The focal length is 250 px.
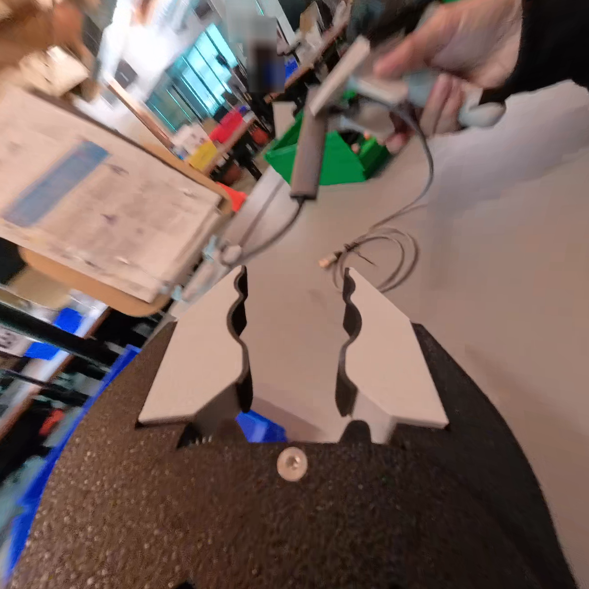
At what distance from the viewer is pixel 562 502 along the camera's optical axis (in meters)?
0.13

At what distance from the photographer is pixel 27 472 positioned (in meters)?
2.62

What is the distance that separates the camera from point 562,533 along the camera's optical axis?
0.13 meters

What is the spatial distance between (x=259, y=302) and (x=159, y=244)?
0.24 metres

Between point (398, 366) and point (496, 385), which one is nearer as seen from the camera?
point (398, 366)

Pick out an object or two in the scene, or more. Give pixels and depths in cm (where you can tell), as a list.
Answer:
- thin coiled cable (395, 255)
- green bin (334, 159): 43.7 cm

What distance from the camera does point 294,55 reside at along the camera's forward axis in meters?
3.07

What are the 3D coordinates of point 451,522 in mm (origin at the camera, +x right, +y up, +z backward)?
(27, -39, -43)

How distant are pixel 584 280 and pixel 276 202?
0.60 metres

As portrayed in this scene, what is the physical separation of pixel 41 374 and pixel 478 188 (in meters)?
2.03

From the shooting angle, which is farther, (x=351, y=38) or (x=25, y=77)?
(x=25, y=77)

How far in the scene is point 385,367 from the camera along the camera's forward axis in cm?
7.6

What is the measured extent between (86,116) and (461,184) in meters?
0.71

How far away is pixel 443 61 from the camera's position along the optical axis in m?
0.21

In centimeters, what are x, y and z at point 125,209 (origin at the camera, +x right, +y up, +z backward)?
(-32.9, 16.5, -48.0)

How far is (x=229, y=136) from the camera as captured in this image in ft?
6.94

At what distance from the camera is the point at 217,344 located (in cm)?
8.3

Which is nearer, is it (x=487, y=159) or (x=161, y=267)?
(x=487, y=159)
